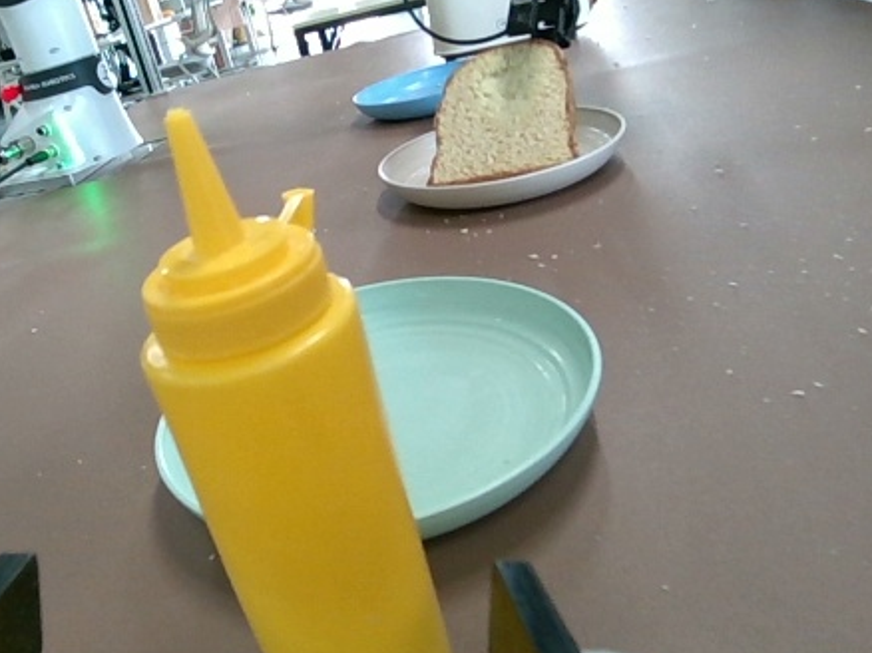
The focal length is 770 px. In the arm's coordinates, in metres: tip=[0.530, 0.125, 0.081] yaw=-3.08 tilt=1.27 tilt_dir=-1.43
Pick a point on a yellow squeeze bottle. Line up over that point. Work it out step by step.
Yellow squeeze bottle: at (253, 357)
Spot straight below the gripper: (272, 576)
Offset right in the image: about 0.011 m (as if seen from straight overhead; perspective puts the point's pixel left of the landing spot)
Offset up in the image: about 0.002 m
Image right, in the arm's axes = (cos(yaw), sin(yaw)) = (cos(-3.08), sin(-3.08)) = (-0.998, -0.062)
Image up, in the arm's axes = (-sin(yaw), cos(yaw)) = (0.062, -0.998)
Move = offset right * image right + offset up * image up = 0.011 * (-0.998, -0.062) + 0.002 * (0.062, -0.998) = (-0.011, -0.003) m
New position = tip + move = (0.530, 0.125) + (-0.011, -0.003) = (0.519, 0.122) m
Distance to move = sqrt((-0.011)^2 + (-0.003)^2) = 0.011 m
Lined up to begin with (within 0.02 m)? 0.011 < 0.02, so yes
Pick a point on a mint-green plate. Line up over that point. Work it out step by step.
Mint-green plate: at (488, 367)
Spot straight below the gripper: (272, 576)
Offset right in the image: about 0.072 m
Offset up in the image: about 0.194 m
Image right, in the arm's axes = (cos(yaw), sin(yaw)) = (cos(-3.08), sin(-3.08)) = (-0.998, -0.062)
Image up, in the arm's axes = (-sin(yaw), cos(yaw)) = (0.062, -0.998)
Move = offset right * image right + offset up * image up = 0.072 * (-0.998, -0.062) + 0.194 * (0.062, -0.998) = (-0.060, -0.198) m
New position = tip + move = (0.530, 0.125) + (-0.060, -0.198) = (0.470, -0.073) m
Distance to move = sqrt((-0.060)^2 + (-0.198)^2) = 0.207 m
Lined up to begin with (within 0.02 m)? 0.207 >= 0.02, so no
